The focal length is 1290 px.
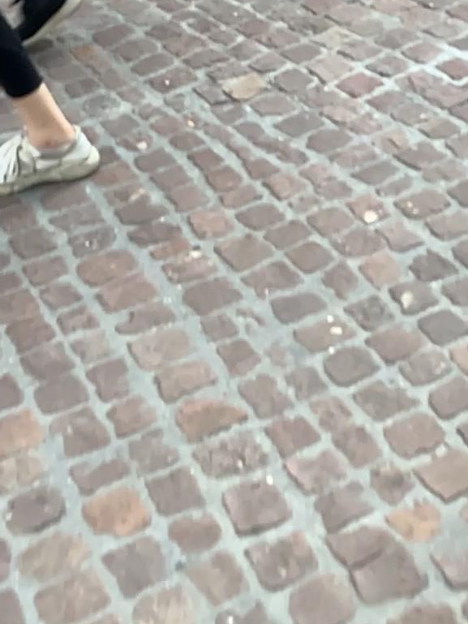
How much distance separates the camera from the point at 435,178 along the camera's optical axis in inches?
104

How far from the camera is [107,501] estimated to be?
2.03 metres

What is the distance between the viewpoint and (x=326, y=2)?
3406mm

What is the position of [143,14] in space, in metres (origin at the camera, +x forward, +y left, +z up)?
(3.49, 0.25, 0.81)

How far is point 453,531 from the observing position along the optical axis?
189 centimetres

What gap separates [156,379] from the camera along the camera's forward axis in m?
2.26

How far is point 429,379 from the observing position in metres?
2.16

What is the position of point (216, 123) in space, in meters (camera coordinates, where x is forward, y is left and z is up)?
(2.95, 0.04, 0.43)

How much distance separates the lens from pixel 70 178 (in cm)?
278

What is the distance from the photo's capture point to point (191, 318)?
7.81 feet

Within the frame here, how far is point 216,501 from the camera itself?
6.57 ft
